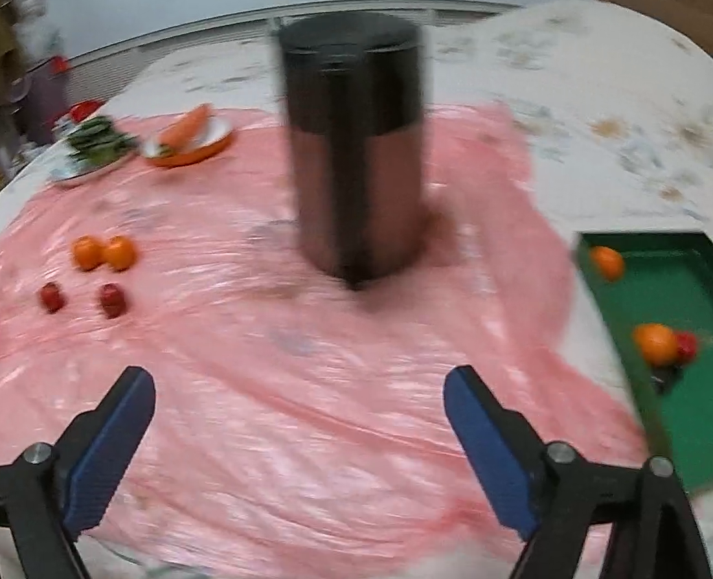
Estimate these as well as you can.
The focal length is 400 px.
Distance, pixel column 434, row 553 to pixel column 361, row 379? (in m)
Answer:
0.139
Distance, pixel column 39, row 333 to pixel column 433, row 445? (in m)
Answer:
0.398
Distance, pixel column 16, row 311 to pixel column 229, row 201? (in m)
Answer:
0.312
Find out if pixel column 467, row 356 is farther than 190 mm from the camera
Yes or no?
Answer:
Yes
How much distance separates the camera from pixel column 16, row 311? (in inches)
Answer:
13.6
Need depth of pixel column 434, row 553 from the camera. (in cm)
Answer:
19.6
